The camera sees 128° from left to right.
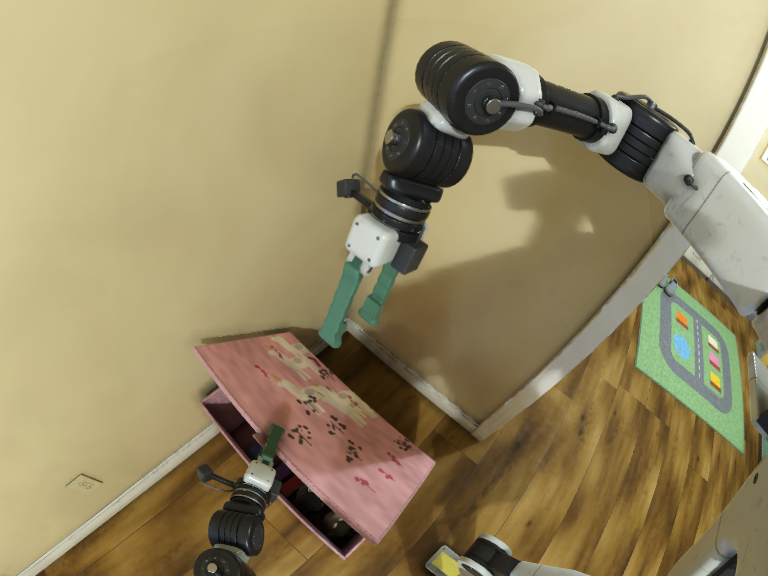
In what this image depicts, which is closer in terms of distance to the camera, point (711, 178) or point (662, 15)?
point (711, 178)

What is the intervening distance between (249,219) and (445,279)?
1.790 ft

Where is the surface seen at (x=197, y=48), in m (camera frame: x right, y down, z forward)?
(-0.282, -0.363, 0.377)

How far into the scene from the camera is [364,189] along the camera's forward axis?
98.1cm

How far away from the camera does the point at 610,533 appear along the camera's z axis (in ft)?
3.254

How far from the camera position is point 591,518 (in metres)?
1.045

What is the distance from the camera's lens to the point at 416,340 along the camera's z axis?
47.73 inches

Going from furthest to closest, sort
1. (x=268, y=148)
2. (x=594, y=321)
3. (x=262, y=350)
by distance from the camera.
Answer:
(x=262, y=350) → (x=594, y=321) → (x=268, y=148)

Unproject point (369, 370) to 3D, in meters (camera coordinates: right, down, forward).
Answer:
(-0.061, 0.344, 1.406)

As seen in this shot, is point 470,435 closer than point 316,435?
No

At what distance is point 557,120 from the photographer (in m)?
0.305

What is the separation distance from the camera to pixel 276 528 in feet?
3.072

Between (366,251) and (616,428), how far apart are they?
1.701 m

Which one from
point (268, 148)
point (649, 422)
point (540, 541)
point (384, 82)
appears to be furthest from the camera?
point (649, 422)

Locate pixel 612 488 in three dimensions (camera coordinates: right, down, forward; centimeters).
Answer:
(104.2, 91.4, 113.5)

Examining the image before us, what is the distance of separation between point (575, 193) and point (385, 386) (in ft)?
3.442

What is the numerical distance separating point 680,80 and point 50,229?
39.82 inches

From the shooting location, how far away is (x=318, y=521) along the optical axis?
0.975 m

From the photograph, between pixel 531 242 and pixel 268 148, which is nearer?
pixel 268 148

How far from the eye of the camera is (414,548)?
3.138 feet

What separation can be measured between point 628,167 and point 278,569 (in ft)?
4.515

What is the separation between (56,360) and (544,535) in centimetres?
162.0

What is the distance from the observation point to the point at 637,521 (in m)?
1.018
